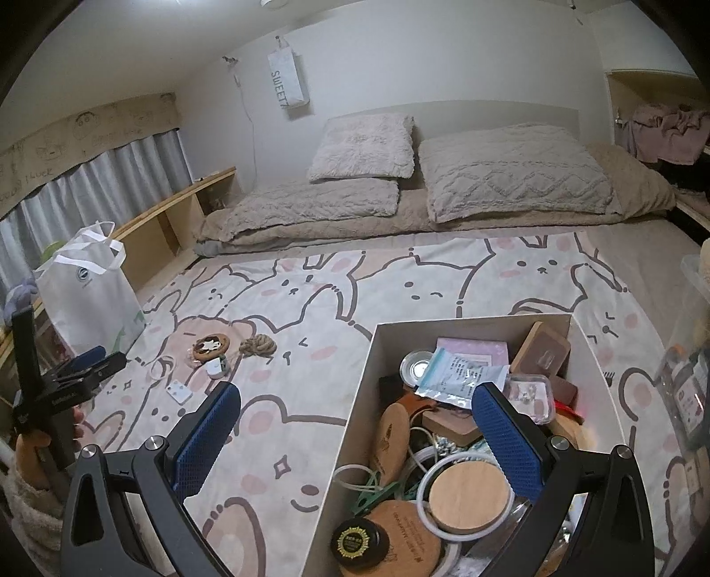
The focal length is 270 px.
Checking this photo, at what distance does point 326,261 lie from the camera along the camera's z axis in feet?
2.460

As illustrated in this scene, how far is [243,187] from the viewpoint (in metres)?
1.298

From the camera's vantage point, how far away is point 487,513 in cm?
14.6

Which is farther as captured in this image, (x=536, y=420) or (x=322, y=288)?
(x=322, y=288)

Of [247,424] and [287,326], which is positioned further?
[287,326]

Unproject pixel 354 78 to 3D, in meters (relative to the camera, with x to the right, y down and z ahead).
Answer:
(-0.014, -0.962, 0.868)

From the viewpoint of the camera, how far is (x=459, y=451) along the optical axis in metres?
0.214

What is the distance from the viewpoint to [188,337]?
612mm

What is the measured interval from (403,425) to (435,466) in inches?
1.98

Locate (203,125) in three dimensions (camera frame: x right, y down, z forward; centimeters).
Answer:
(-84.0, -97.8, 107.7)

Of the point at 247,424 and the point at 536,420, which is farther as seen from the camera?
the point at 247,424

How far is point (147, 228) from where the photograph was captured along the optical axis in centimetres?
96.5

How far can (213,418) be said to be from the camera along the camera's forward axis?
0.081 metres

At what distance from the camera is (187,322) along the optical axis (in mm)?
666

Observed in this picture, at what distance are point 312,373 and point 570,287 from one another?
0.537m

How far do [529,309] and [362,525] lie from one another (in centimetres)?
44.3

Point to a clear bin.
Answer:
[697, 275]

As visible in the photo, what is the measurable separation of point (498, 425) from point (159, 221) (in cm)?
146.9
